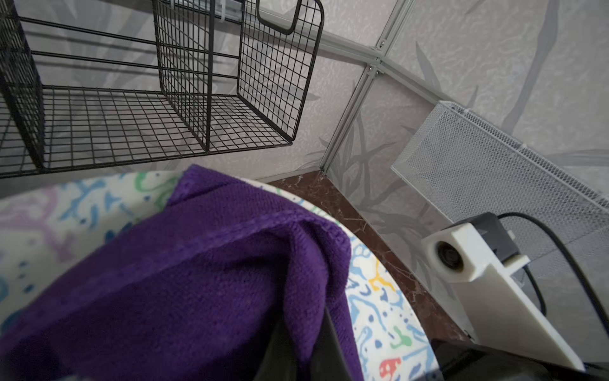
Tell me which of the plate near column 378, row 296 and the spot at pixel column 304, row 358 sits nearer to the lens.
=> Pretty sure it's the spot at pixel column 304, row 358.
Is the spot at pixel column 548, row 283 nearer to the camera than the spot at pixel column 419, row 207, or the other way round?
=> I'd say the spot at pixel column 548, row 283.
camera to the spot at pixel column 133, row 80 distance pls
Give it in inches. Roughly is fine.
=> Estimated at 13 inches.
